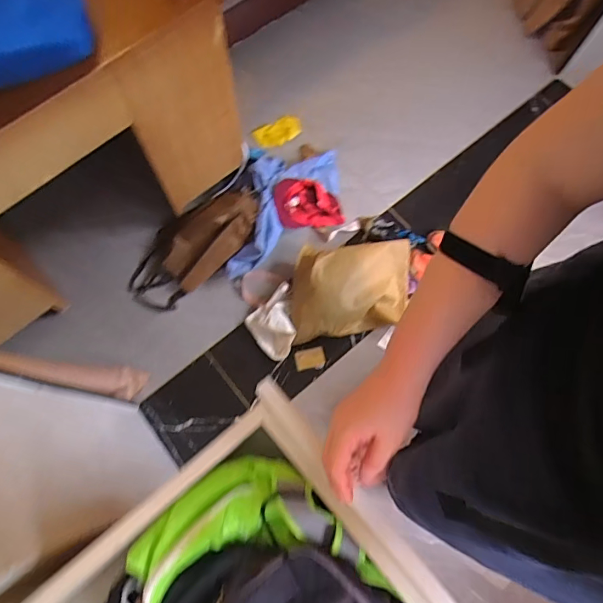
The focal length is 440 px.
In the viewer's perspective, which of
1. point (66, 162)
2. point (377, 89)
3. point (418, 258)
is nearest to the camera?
point (66, 162)

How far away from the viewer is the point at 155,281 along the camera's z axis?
144.7cm

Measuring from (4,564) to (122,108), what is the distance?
2.965 ft

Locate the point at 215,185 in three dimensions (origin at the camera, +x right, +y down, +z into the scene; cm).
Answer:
(-29.8, -40.6, 151.2)

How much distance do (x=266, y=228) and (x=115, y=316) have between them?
1.864 feet

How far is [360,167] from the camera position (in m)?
1.642

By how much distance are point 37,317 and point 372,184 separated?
1.216 m

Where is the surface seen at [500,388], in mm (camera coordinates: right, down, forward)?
(218, 95, 487)

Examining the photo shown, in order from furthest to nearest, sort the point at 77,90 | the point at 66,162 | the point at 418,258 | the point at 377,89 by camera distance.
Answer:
the point at 377,89
the point at 418,258
the point at 66,162
the point at 77,90

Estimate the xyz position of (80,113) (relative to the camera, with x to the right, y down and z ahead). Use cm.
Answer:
(-48.3, -41.3, 94.1)

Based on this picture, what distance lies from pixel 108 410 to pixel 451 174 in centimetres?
139.2

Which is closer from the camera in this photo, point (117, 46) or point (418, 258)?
point (117, 46)

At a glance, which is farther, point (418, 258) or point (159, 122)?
point (418, 258)

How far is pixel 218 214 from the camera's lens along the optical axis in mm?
1442

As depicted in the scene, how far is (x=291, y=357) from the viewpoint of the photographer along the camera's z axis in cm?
140.1

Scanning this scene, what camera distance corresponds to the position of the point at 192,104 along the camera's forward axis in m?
1.146

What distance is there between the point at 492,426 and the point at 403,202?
1.249 m

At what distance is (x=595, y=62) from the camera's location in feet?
4.951

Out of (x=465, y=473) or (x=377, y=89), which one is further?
(x=377, y=89)

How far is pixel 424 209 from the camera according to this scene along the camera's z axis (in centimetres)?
158.6

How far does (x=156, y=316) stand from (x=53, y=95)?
730mm

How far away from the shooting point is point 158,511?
510 millimetres

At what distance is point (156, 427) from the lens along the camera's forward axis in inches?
52.80
